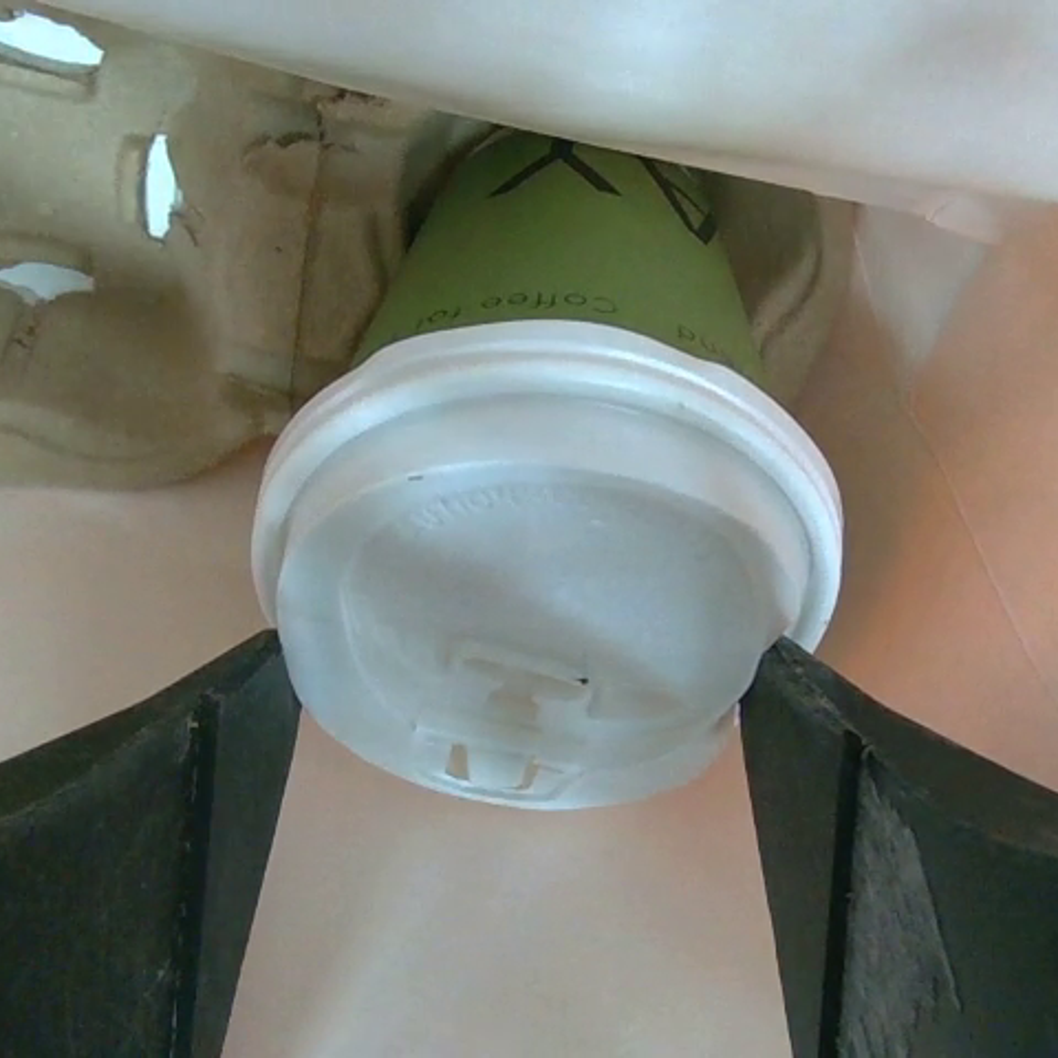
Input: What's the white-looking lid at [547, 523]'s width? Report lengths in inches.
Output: 3.2 in
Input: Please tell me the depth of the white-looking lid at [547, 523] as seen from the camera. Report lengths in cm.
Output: 11.8 cm
